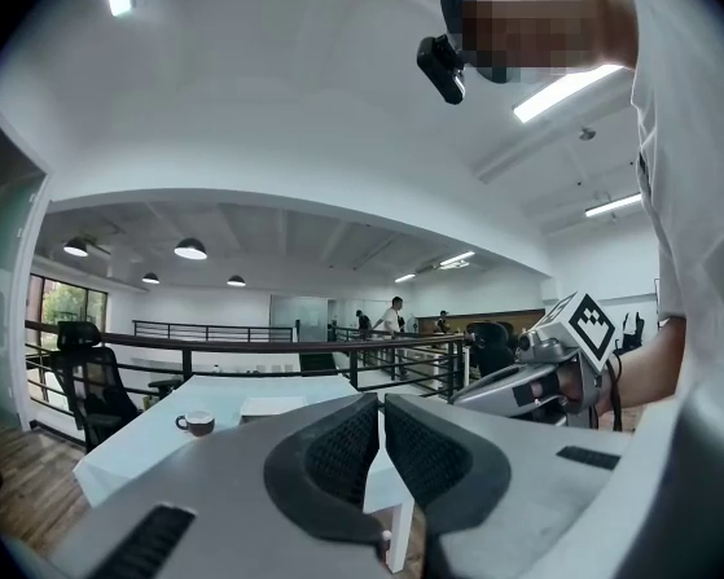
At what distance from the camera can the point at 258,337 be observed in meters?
6.128

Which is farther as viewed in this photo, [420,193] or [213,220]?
[213,220]

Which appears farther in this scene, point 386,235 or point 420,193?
point 386,235

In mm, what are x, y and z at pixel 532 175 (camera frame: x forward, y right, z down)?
(2336, 2822, -1983)

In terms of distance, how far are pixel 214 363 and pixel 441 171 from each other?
7.284 metres

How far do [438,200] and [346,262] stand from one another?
4788 millimetres

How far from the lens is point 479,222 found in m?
2.441

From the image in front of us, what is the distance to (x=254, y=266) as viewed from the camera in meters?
5.968

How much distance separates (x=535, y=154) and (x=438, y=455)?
3.822m

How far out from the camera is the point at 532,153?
1.826 meters

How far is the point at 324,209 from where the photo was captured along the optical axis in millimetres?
1703

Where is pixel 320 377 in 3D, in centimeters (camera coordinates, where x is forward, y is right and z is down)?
(131.7, -30.3, 62.6)

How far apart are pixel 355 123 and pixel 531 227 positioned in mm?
3923

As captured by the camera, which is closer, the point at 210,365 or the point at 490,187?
the point at 490,187

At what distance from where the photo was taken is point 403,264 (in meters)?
6.410

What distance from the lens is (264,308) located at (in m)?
6.318

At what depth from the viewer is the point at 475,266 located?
15.852 feet

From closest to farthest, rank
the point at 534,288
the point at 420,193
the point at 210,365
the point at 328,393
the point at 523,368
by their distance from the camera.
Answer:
the point at 523,368 < the point at 328,393 < the point at 420,193 < the point at 534,288 < the point at 210,365

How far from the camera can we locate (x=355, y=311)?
6028 millimetres

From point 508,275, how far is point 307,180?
5122mm

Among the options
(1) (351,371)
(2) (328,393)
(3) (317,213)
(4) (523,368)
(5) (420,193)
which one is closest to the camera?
(4) (523,368)

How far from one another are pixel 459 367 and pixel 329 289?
16.707 feet

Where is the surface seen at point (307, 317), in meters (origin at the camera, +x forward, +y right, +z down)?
(6.518, -1.848, 0.955)
